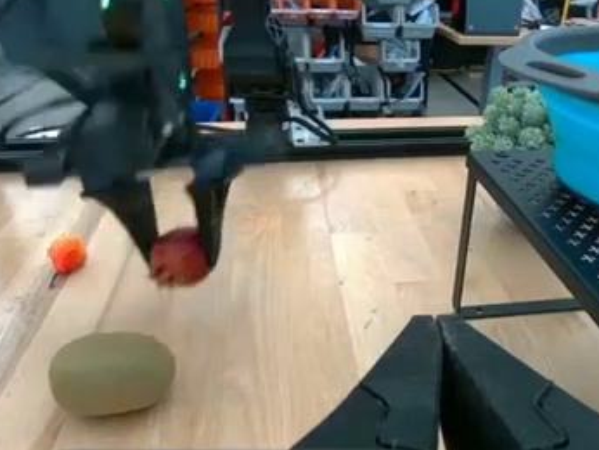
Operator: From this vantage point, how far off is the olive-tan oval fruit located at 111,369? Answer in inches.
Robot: 12.9
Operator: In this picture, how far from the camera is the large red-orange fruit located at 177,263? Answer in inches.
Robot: 16.2
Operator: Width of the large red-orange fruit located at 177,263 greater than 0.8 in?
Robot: yes
